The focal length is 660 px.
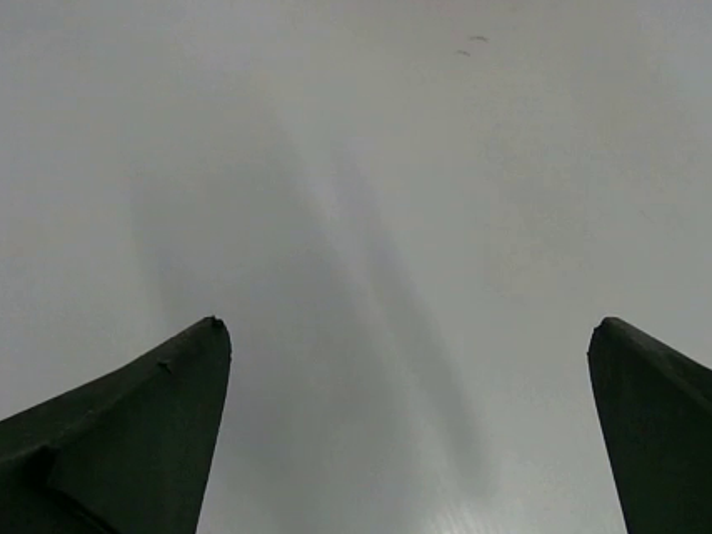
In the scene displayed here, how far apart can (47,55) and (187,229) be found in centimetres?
16.6

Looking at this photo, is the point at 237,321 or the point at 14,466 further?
the point at 237,321

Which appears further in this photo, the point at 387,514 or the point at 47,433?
the point at 387,514

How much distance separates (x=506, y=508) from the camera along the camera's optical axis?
0.368m

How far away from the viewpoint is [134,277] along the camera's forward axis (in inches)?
16.40

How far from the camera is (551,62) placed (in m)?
0.446

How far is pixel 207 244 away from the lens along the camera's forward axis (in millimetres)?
420

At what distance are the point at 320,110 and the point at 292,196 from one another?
0.064 m

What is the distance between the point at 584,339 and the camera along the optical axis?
39.1 cm

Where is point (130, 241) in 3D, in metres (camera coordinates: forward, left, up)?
(0.424, 0.139, 0.017)

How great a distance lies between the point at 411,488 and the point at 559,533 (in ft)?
0.284

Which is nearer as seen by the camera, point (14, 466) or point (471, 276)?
point (14, 466)

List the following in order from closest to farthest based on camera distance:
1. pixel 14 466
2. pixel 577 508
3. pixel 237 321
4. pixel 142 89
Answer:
1. pixel 14 466
2. pixel 577 508
3. pixel 237 321
4. pixel 142 89

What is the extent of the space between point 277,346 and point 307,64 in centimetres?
19.5

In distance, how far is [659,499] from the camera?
0.345 feet

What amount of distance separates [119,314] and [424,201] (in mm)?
199

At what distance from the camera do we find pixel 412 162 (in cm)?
42.9

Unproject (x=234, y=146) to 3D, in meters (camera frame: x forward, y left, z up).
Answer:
(0.439, 0.079, 0.080)

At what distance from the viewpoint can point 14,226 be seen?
0.431 meters

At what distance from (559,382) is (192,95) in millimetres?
303

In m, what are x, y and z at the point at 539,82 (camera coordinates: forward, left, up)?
(0.442, -0.127, 0.128)

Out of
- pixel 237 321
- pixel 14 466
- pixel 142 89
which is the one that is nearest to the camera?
pixel 14 466

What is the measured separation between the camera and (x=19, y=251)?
426 mm
